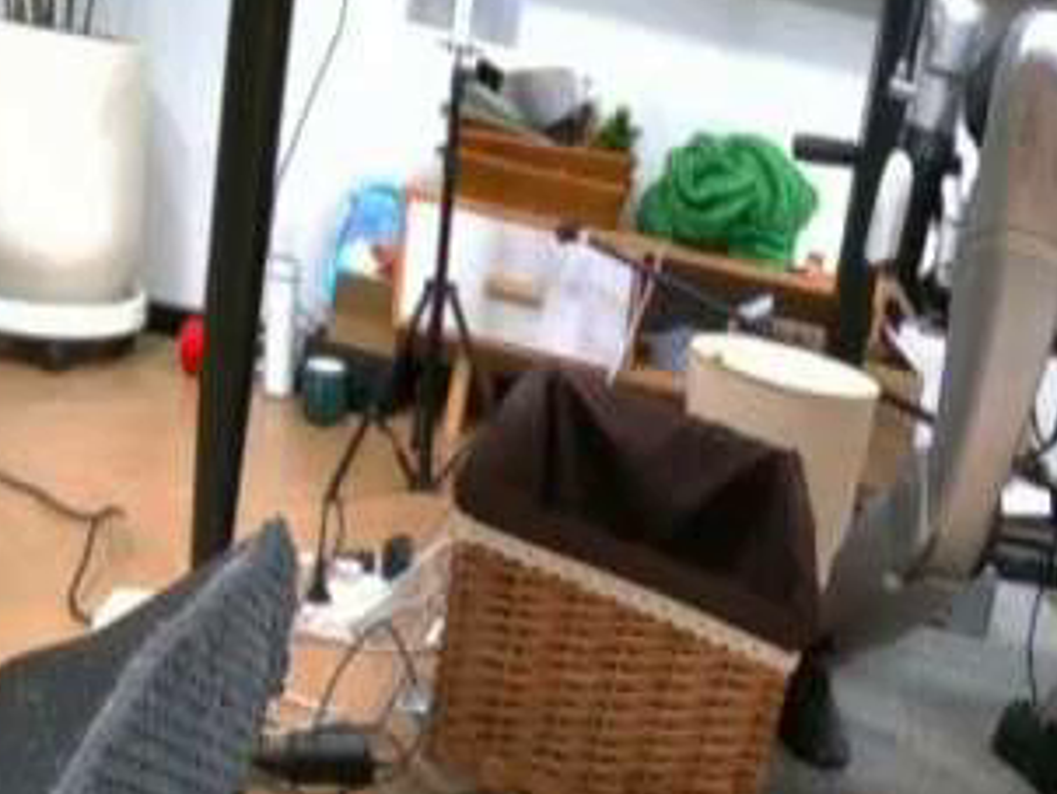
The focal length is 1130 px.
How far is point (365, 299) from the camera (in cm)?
233.7
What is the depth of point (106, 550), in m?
1.618
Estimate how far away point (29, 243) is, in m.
2.165
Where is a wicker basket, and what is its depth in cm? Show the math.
Pixel: (614, 711)
Endpoints: (446, 645), (764, 773)
Apparent span = sqrt((764 - 446)^2 + (773 - 645)^2) = 343 px
True span ≈ 28.7 cm
Depth = focal length * true span / apparent span = 1130 * 28.7 / 343 = 94.6 cm
